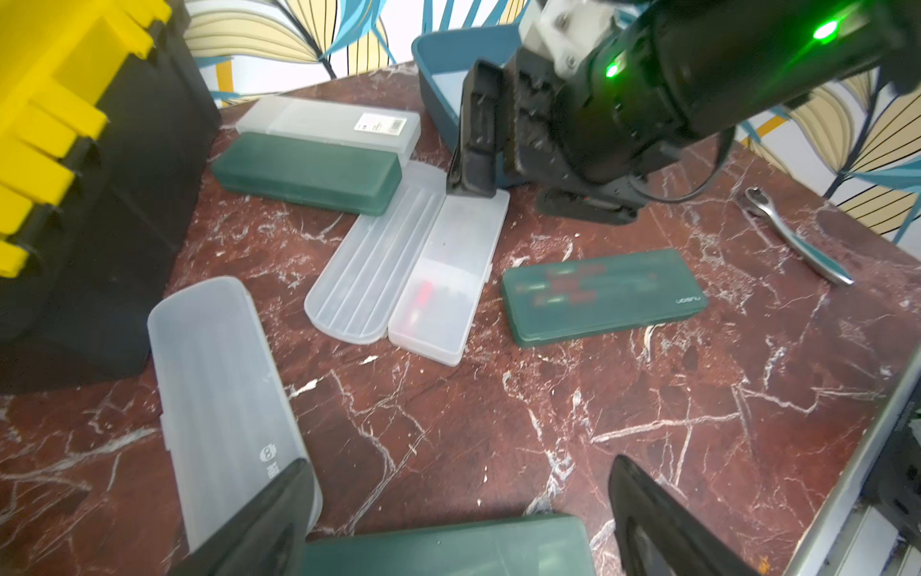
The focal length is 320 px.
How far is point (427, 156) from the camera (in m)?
0.43
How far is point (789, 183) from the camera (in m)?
0.47
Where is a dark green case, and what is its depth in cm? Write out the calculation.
Pixel: (334, 176)
Endpoints: (215, 160), (397, 186)
Size in the image = √((397 - 215)² + (186 - 160)²) = 184 px
True size ≈ 20.1 cm
Depth = focal length · true size / size in the image = 320 · 20.1 / 184 = 35.0 cm
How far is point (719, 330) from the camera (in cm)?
33.5
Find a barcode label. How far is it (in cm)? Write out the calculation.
Pixel: (372, 123)
Endpoints: (358, 121), (403, 127)
Size in the image = √((403 - 358)² + (127 - 121)²) = 45 px
True size ≈ 5.5 cm
Depth = focal length · true size / size in the image = 320 · 5.5 / 45 = 39.1 cm
